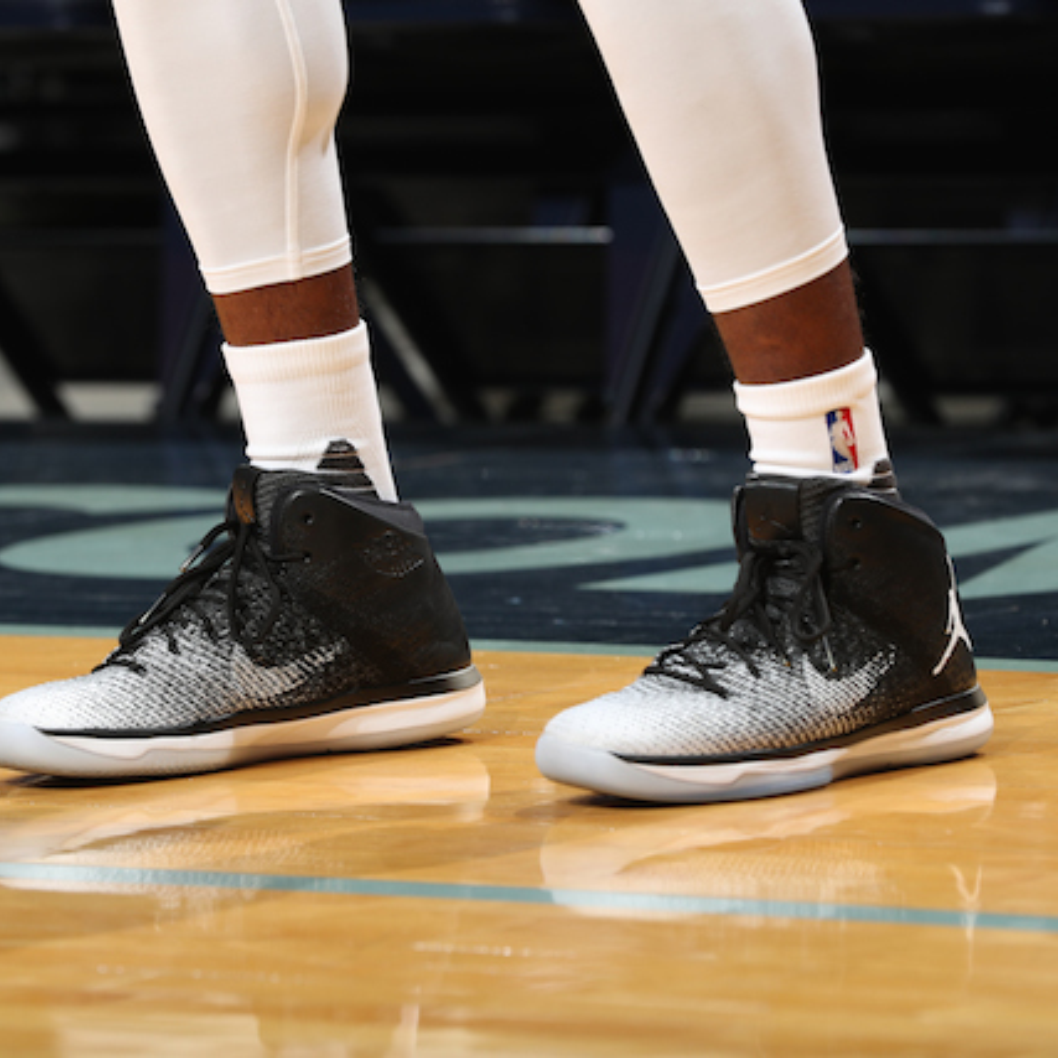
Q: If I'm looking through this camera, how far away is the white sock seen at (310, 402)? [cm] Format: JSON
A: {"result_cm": 212}
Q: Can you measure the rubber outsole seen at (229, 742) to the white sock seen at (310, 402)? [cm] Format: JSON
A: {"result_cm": 22}
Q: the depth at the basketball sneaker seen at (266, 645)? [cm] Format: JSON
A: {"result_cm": 210}
